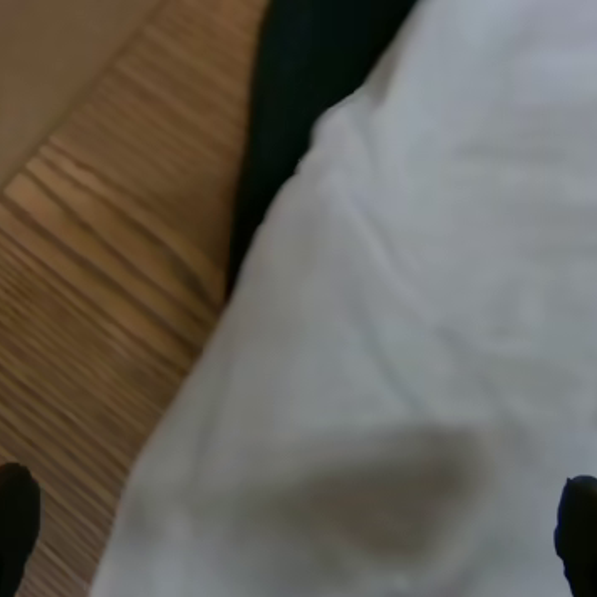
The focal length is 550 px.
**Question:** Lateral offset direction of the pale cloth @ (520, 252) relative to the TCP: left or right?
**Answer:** Right!

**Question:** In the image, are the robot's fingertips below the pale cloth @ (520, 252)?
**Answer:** Yes.

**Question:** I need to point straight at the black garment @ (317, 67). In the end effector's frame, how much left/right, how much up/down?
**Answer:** The gripper should go 0.6 cm to the right and 6.2 cm up.

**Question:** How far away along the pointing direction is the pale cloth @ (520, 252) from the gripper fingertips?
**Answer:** About 8.3 cm along the axis.

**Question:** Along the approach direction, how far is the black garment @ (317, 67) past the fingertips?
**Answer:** Still 14.3 cm.

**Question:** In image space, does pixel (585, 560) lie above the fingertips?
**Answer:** No.

